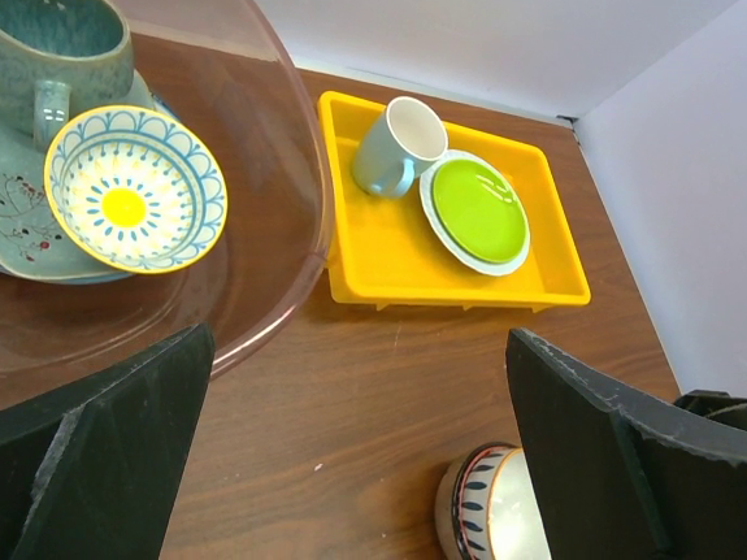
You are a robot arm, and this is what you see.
[request] To move the teal mug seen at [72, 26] toward the frame edge it is already nearest, should the wrist yaw right or left?
[reply] right
[request] If I slice the image with a vertical cut through the gripper, which piece, left or right, would not contain the teal mug?
[reply] right
